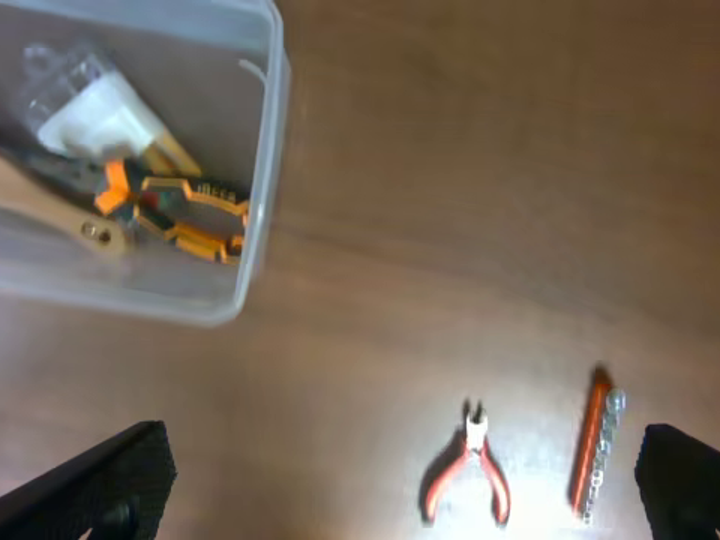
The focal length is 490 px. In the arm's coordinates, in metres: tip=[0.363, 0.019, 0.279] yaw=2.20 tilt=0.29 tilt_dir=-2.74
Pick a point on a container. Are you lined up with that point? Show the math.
Container: at (195, 50)
Spot straight below the gripper: (375, 258)
Gap right in the image: about -0.131 m
Gap up in the image: about 0.153 m
Image right, in the arm's axes = (cos(yaw), sin(yaw)) = (cos(2.20), sin(2.20)) = (-0.589, 0.808)
Image up, in the arm's axes = (-sin(yaw), cos(yaw)) = (-0.808, -0.589)
Move = gap right * image right + gap up * image up = -0.131 * (-0.589, 0.808) + 0.153 * (-0.808, -0.589) = (-0.046, -0.196) m
Target = tip + move = (0.363, 0.019) + (-0.046, -0.196) = (0.317, -0.177) m
Length of the move = sqrt((-0.046)^2 + (-0.196)^2) = 0.201 m
Lined up (within 0.02 m)? 0.201 >= 0.02, so no
